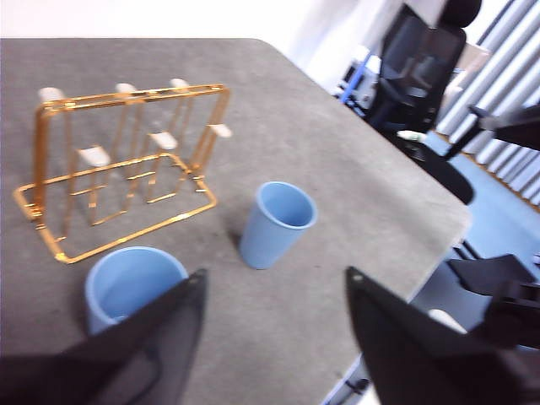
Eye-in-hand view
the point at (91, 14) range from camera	743mm
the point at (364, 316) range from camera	110mm
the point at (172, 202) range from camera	560mm
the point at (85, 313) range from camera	407mm
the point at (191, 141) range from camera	677mm
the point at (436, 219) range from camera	826mm
